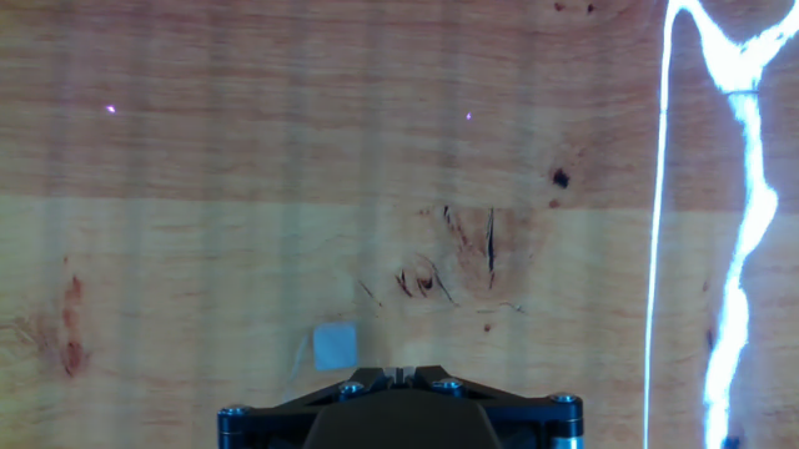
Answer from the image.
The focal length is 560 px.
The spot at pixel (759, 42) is 0.000 meters above the work surface.
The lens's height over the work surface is 0.296 meters.
